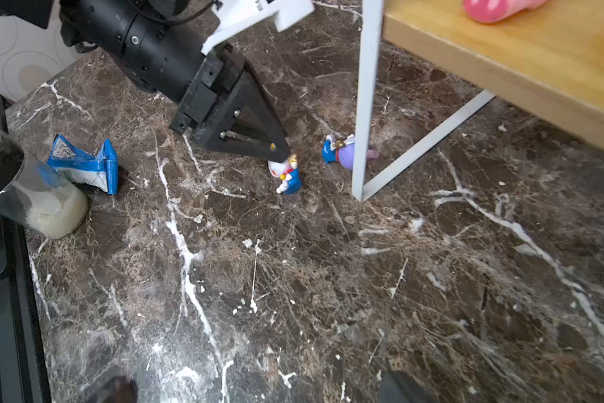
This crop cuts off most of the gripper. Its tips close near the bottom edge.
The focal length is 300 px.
In the comparison of the purple-hatted figurine @ <338, 150> and the blue wrapper @ <91, 169>, the gripper's nearest is the purple-hatted figurine.
Compared with the jaws, the tiny blue-hatted cartoon figurine @ <285, 171> is off to the right.
Projected onto the approach axis, the distance from the fingertips to the tiny blue-hatted cartoon figurine @ <285, 171> comes to 21 cm.
